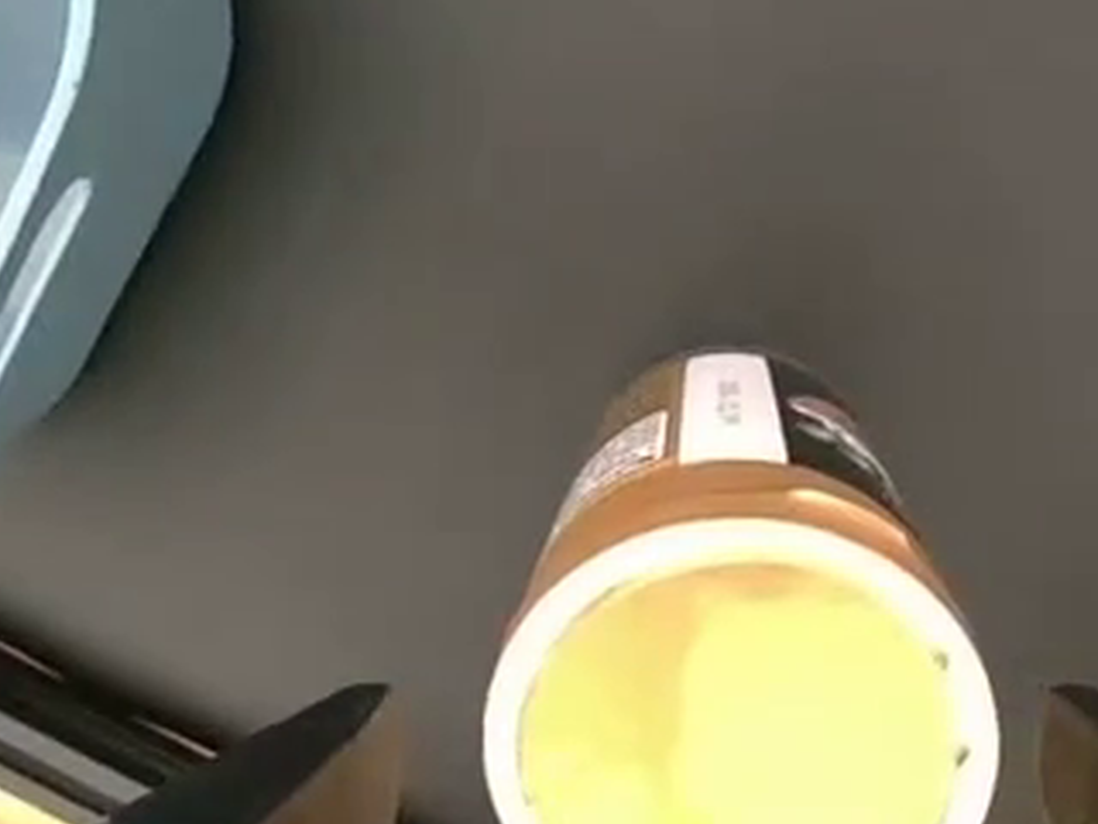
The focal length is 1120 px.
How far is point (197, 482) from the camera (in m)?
0.249
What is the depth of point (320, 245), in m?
0.229
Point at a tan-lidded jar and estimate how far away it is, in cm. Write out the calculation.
Pixel: (736, 719)
Edges: (493, 787), (931, 568)
Size in the image = √((931 - 493)² + (787 - 568)²) = 490 px
Actual size ≈ 6.1 cm
Depth = focal length · actual size / size in the image = 1120 · 6.1 / 490 = 13.9 cm
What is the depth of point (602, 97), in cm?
21.4
